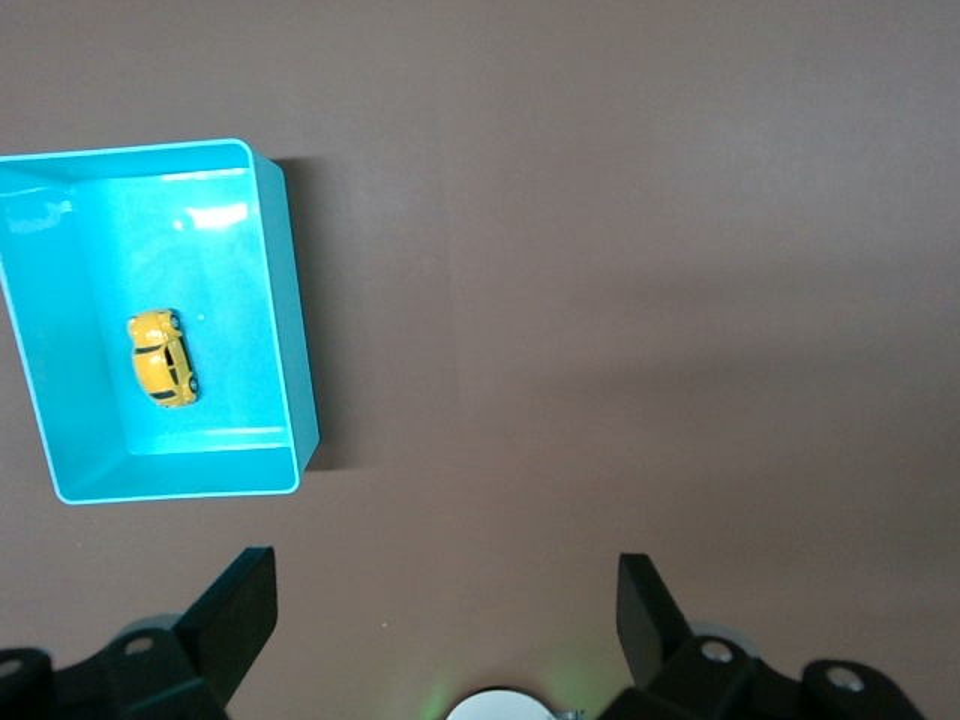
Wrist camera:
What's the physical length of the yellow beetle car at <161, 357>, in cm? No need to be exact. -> 10
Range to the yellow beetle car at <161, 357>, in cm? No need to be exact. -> 60
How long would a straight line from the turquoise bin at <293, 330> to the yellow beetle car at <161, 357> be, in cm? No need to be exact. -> 15
